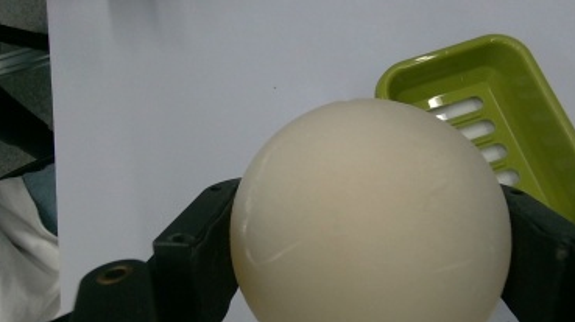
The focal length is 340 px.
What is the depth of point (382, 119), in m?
0.076
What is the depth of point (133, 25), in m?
0.285
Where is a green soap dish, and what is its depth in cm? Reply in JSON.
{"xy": [474, 83], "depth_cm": 21.9}
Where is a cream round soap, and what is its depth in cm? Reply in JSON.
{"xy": [371, 226], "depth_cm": 7.0}
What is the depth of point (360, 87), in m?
0.242
